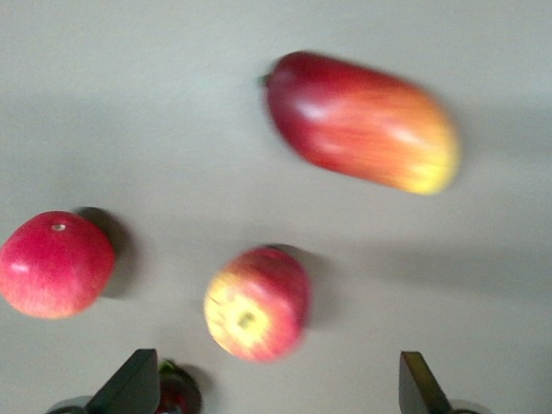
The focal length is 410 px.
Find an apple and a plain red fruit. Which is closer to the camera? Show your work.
Apple: at (257, 303), depth: about 25.4 cm
Plain red fruit: at (54, 264), depth: about 28.1 cm
Compare the depths: 25.4 < 28.1
Closer to the camera: apple
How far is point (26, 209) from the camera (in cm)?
34.6
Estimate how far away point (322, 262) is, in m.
0.305
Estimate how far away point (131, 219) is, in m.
0.328
